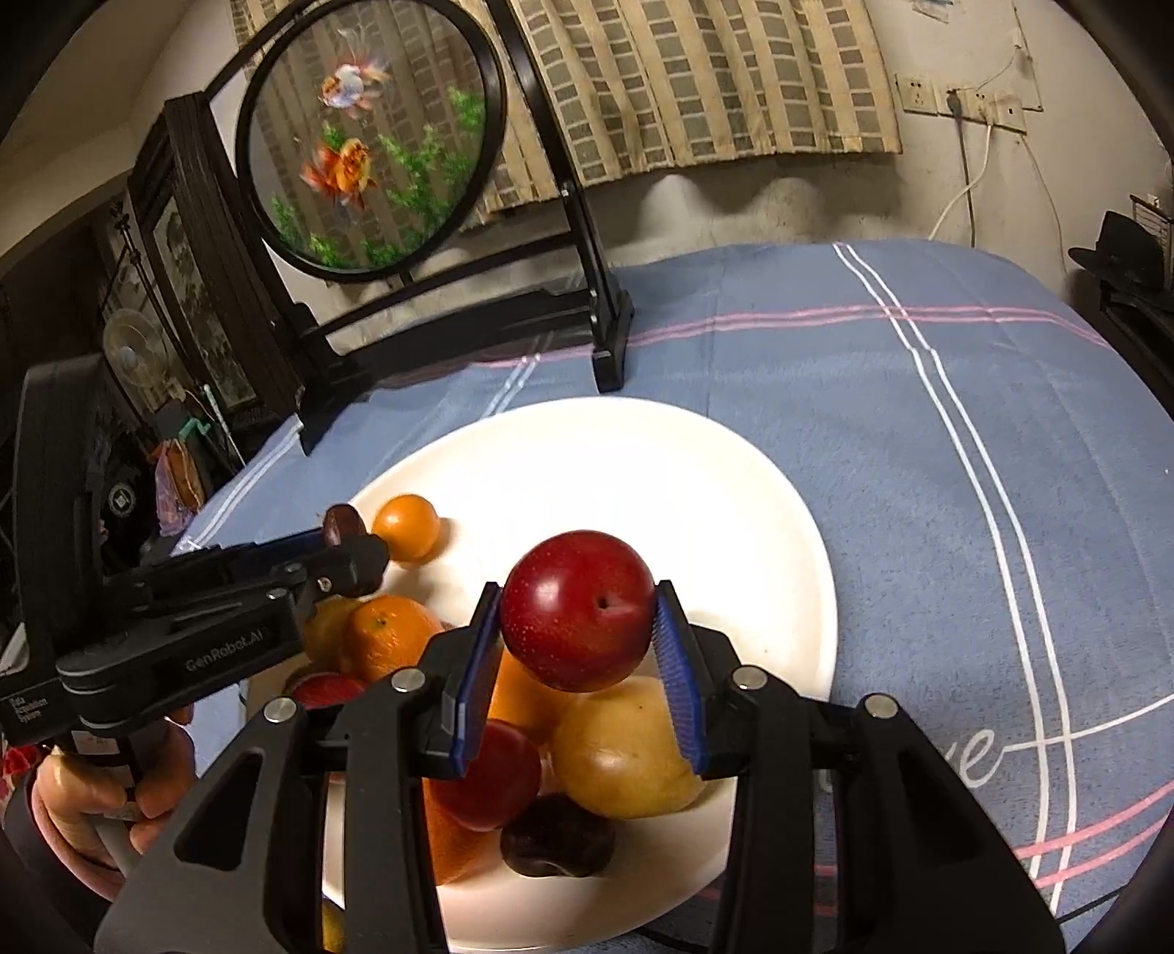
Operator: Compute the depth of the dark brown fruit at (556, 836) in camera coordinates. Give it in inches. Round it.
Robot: 4
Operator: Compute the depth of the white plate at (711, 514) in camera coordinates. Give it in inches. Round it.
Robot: 7
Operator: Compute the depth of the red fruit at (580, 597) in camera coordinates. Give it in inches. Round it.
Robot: 4
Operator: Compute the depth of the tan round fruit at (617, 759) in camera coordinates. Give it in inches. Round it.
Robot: 4
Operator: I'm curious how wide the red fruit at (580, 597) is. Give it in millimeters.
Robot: 37
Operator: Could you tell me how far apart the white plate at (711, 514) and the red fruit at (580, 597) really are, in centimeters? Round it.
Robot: 10
